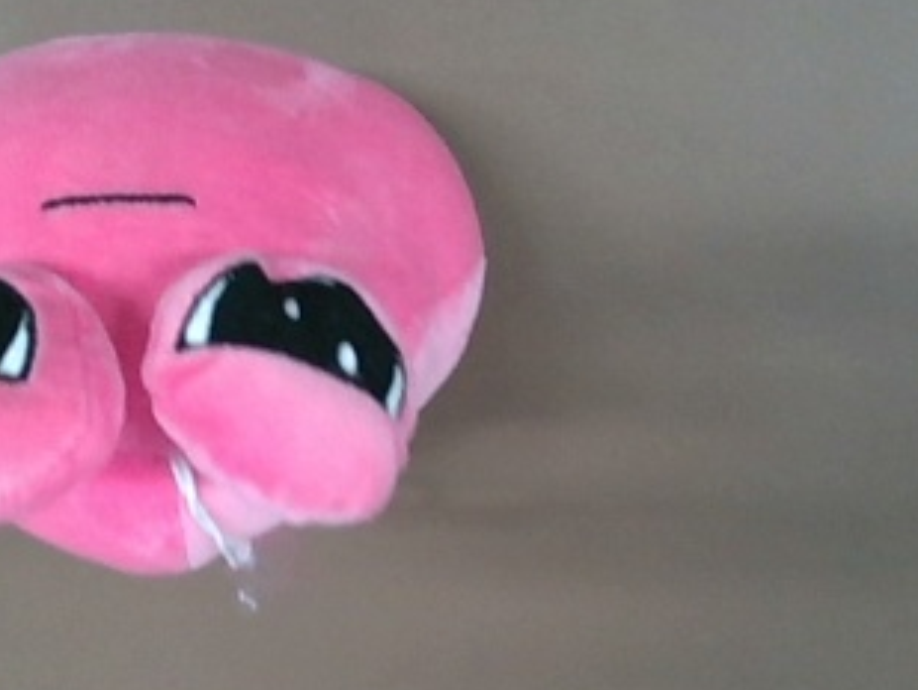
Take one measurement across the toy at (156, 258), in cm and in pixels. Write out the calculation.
Real size ~ 14.2 cm
Edge pixels: (89, 559), (206, 40)
Size in the image = sqrt((206 - 89)**2 + (559 - 40)**2) = 532 px
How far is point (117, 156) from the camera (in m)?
0.27
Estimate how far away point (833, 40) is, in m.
0.37
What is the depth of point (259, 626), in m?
0.46
